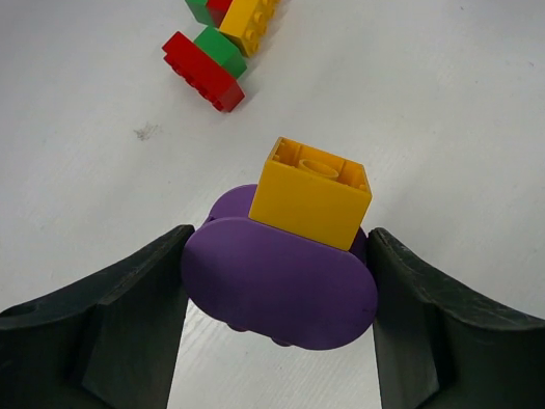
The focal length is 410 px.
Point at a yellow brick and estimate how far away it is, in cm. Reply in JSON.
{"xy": [312, 195], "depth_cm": 11.3}
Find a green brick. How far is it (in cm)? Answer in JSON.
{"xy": [211, 39], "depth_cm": 30.2}
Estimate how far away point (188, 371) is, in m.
0.290
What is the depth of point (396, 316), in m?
0.102
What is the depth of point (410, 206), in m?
0.293
